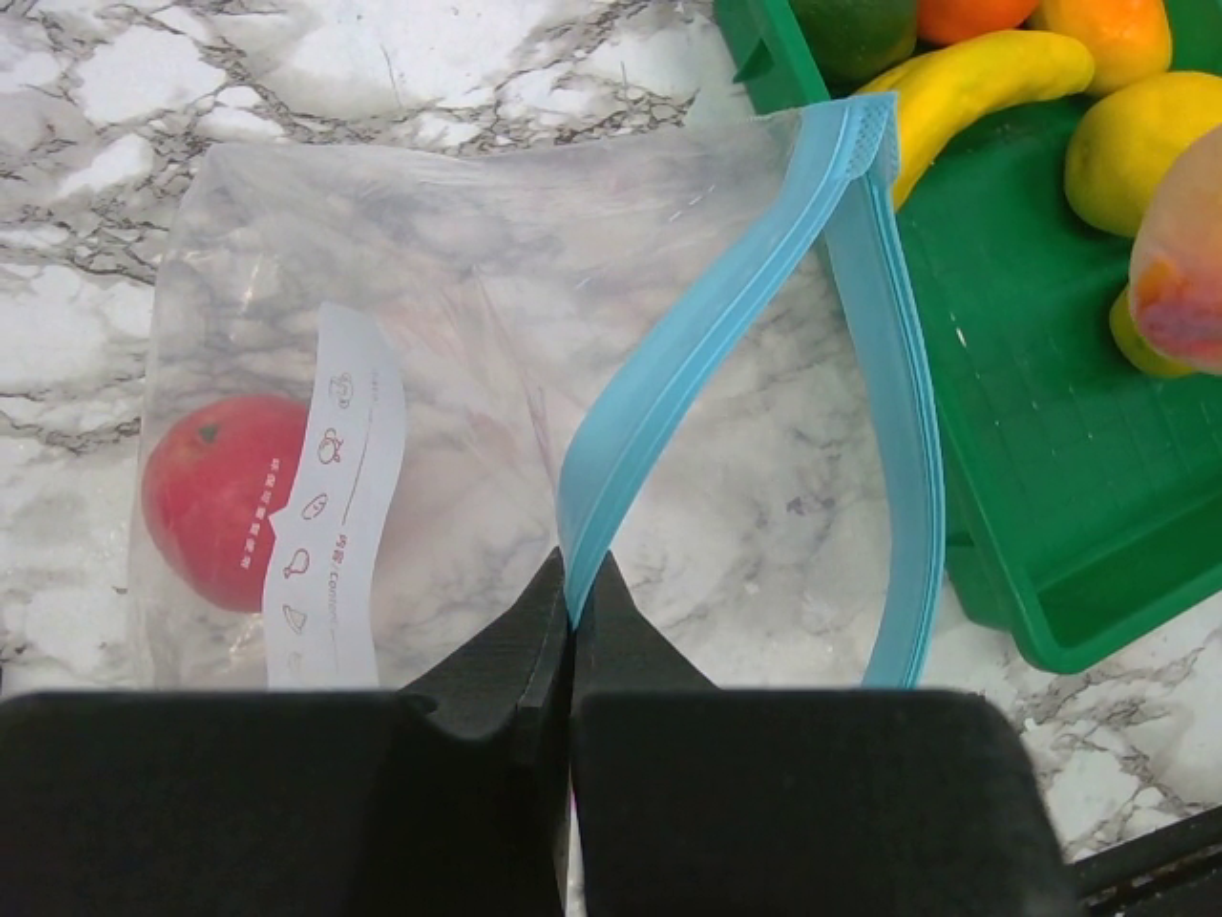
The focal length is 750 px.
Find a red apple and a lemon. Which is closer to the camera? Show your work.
Red apple: at (222, 469), depth ~ 24.9 cm
Lemon: at (1135, 132), depth ~ 34.8 cm
Compare the depths: 24.9 < 34.8
Closer: red apple
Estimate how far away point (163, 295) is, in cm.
31.3
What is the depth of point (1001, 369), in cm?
38.9
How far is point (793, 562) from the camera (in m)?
0.36
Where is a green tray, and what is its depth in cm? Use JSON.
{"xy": [1083, 463], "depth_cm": 39.5}
